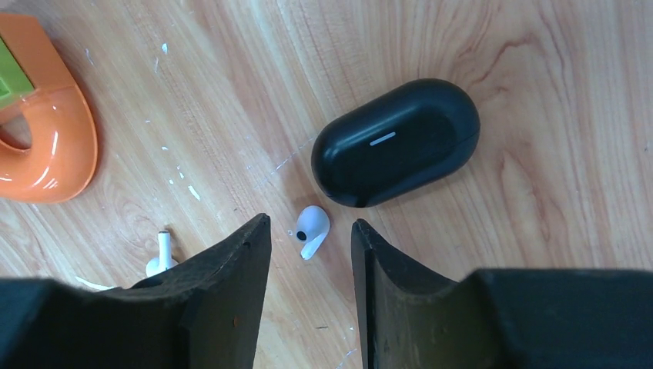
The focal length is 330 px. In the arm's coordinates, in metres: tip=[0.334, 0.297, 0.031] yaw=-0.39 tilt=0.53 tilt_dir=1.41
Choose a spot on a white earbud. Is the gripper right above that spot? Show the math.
White earbud: pixel (313, 223)
Spot straight below the gripper: (312, 216)
Offset right in the picture ≈ 0.000 m
Offset up in the picture ≈ -0.003 m
Picture right, in the arm's axes = (cos(yaw), sin(yaw)) = (cos(-0.39), sin(-0.39)) = (0.925, -0.380)
Picture up, in the arm's axes = (-sin(yaw), cos(yaw)) = (0.380, 0.925)
Move = offset right × picture right + offset up × picture up = 0.000 × (0.925, -0.380) + (-0.003) × (0.380, 0.925) = (-0.001, -0.003) m
Goal = tip + move = (0.334, 0.297) + (-0.001, -0.003) = (0.333, 0.294) m
Distance to move = √((-0.001)² + (-0.003)²) = 0.003 m
Lined up (within 0.02 m)? 0.003 < 0.02, so yes
